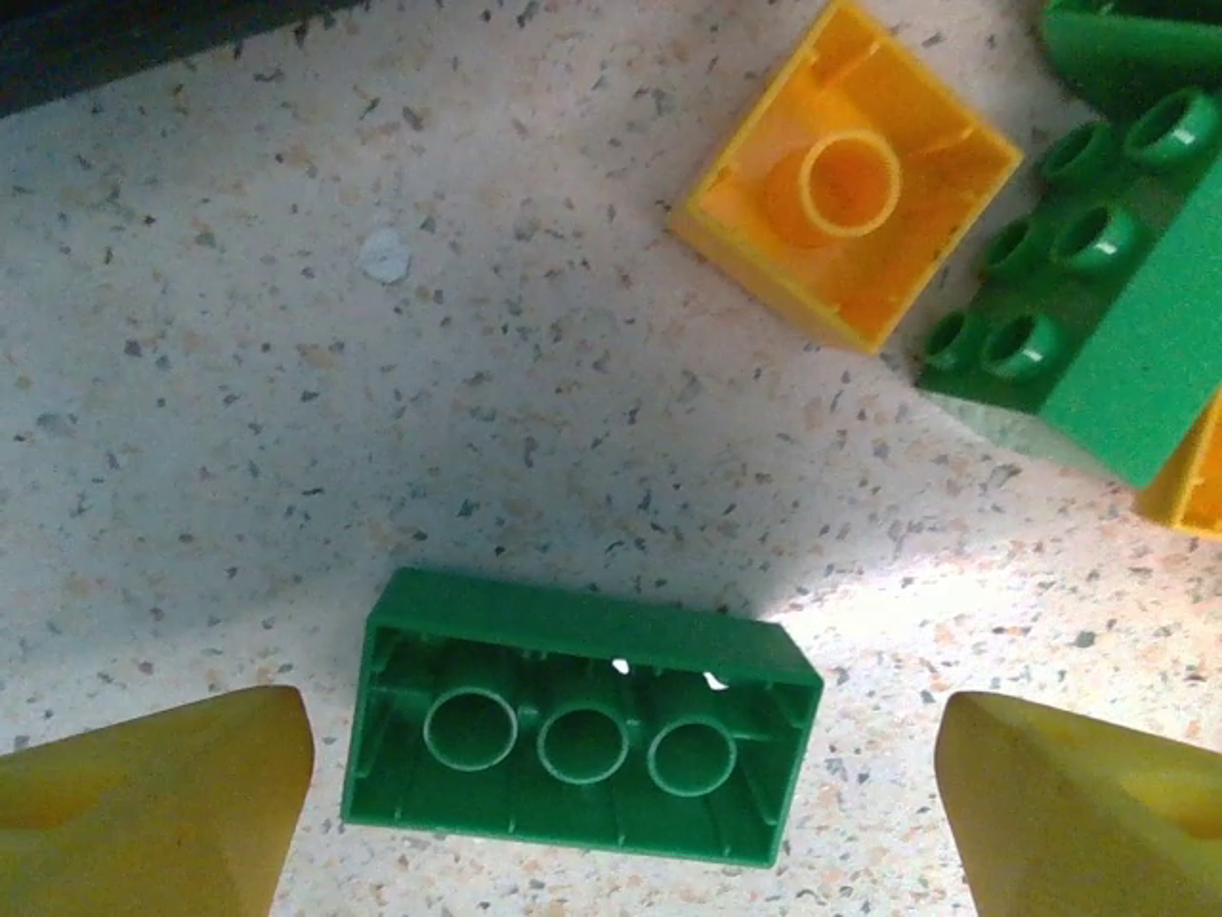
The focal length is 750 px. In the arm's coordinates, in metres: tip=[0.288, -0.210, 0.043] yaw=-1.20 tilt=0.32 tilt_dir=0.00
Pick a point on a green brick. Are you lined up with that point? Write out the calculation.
Green brick: pixel (527, 711)
Going straight down, the gripper lands at: (611, 684)
Gap right in the picture ≈ -0.012 m
Gap up in the picture ≈ -0.007 m
Picture right, in the arm's axes = (cos(yaw), sin(yaw)) = (cos(-1.20), sin(-1.20)) = (0.362, -0.932)
Picture up, in the arm's axes = (-sin(yaw), cos(yaw)) = (0.932, 0.362)
Move = gap right × picture right + gap up × picture up = -0.012 × (0.362, -0.932) + (-0.007) × (0.932, 0.362) = (-0.011, 0.009) m
Target = tip + move = (0.288, -0.210) + (-0.011, 0.009) = (0.277, -0.201) m
Distance to move = √((-0.011)² + 0.009²) = 0.014 m
Lined up (within 0.02 m)? 0.014 < 0.02, so yes
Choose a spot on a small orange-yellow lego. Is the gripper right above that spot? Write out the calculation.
Small orange-yellow lego: pixel (854, 176)
Going straight down, the gripper lands at: (611, 684)
Gap right in the picture ≈ 0.032 m
Gap up in the picture ≈ 0.069 m
Picture right, in the arm's axes = (cos(yaw), sin(yaw)) = (cos(-1.20), sin(-1.20)) = (0.362, -0.932)
Picture up, in the arm's axes = (-sin(yaw), cos(yaw)) = (0.932, 0.362)
Move = gap right × picture right + gap up × picture up = 0.032 × (0.362, -0.932) + 0.069 × (0.932, 0.362) = (0.076, -0.005) m
Target = tip + move = (0.288, -0.210) + (0.076, -0.005) = (0.364, -0.215) m
Distance to move = √(0.076² + (-0.005)²) = 0.076 m
Lined up (within 0.02 m)? 0.076 ≥ 0.02, so no
